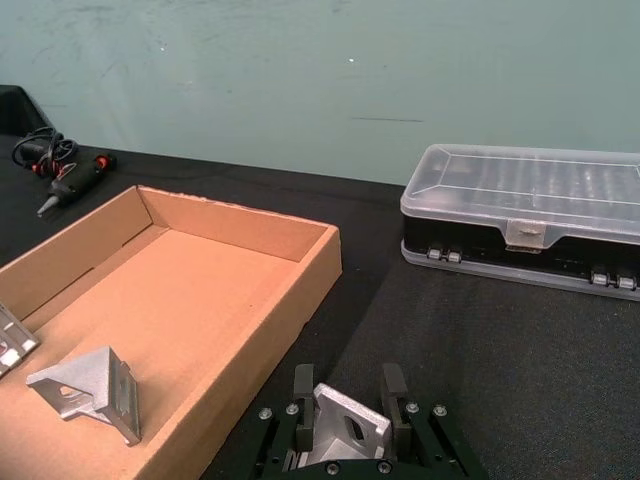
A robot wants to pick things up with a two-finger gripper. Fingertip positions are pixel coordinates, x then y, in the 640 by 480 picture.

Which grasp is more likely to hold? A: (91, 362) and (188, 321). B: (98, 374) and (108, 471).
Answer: B

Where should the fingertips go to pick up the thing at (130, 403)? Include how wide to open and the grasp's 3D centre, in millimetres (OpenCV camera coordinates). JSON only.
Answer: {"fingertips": [[69, 441], [158, 365]], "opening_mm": 52, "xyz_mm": [-108, 85, 209]}

